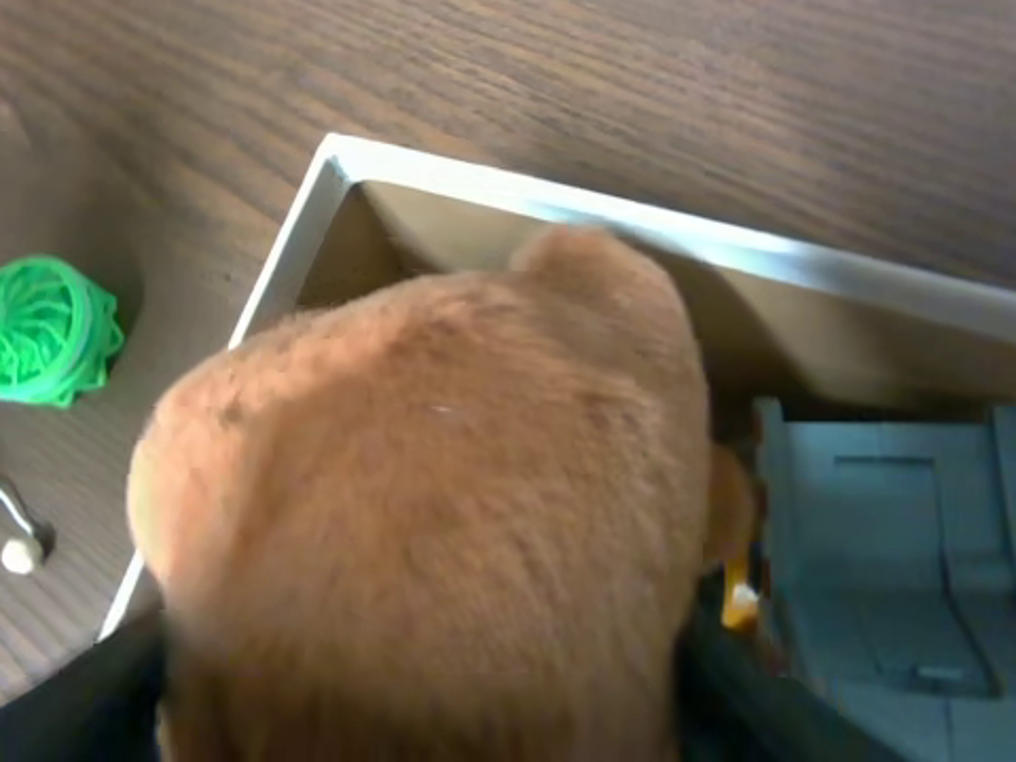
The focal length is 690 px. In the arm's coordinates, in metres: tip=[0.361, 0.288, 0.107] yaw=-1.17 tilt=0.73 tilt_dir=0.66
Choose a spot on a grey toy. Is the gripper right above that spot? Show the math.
Grey toy: pixel (909, 553)
Going straight down, the gripper lands at: (424, 630)
Offset right in the image ≈ 0.081 m
Offset up in the image ≈ 0.011 m
Image right, in the arm's axes = (cos(yaw), sin(yaw)) = (cos(-1.17), sin(-1.17)) = (0.390, -0.921)
Image up, in the arm's axes = (-sin(yaw), cos(yaw)) = (0.921, 0.390)
Move = offset right × image right + offset up × image up = 0.081 × (0.390, -0.921) + 0.011 × (0.921, 0.390) = (0.042, -0.070) m
New position = tip + move = (0.361, 0.288) + (0.042, -0.070) = (0.403, 0.218) m
Distance to move = √(0.042² + (-0.070)²) = 0.082 m
Lined up (within 0.02 m)? 0.082 ≥ 0.02, so no
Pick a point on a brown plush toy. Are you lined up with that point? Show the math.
Brown plush toy: pixel (432, 509)
Going straight down, the gripper lands at: (424, 630)
Offset right in the image ≈ 0.007 m
Offset up in the image ≈ 0.014 m
Image right, in the arm's axes = (cos(yaw), sin(yaw)) = (cos(-1.17), sin(-1.17)) = (0.390, -0.921)
Image up, in the arm's axes = (-sin(yaw), cos(yaw)) = (0.921, 0.390)
Move = offset right × image right + offset up × image up = 0.007 × (0.390, -0.921) + 0.014 × (0.921, 0.390) = (0.016, -0.001) m
New position = tip + move = (0.361, 0.288) + (0.016, -0.001) = (0.377, 0.287) m
Distance to move = √(0.016² + (-0.001)²) = 0.016 m
Lined up (within 0.02 m)? 0.016 < 0.02, so yes
